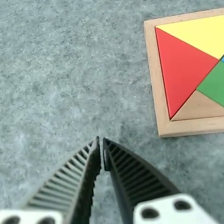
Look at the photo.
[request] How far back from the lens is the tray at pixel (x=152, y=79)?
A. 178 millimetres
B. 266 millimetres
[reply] A. 178 millimetres
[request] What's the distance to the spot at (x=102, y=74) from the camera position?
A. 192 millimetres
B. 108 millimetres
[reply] A. 192 millimetres
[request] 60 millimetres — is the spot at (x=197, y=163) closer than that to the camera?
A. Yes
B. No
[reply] B. No
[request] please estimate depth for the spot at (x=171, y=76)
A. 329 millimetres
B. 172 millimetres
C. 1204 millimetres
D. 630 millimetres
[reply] B. 172 millimetres
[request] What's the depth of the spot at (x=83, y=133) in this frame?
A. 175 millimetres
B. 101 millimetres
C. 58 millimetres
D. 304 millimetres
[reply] A. 175 millimetres
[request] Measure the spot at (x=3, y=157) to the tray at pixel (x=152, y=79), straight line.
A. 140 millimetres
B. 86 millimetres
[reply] A. 140 millimetres
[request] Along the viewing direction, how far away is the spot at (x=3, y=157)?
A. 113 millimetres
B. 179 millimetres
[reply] B. 179 millimetres
